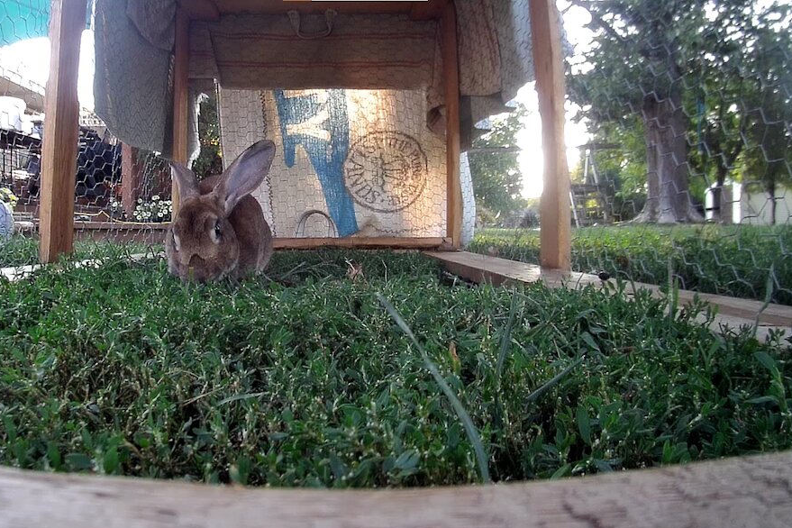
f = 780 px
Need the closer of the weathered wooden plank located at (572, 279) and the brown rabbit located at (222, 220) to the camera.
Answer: the weathered wooden plank
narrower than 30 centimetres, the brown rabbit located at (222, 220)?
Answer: yes
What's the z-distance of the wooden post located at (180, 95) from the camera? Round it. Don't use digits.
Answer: one hundred thirty-four centimetres
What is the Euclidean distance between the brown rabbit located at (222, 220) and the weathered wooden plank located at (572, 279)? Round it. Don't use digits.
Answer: forty-five centimetres
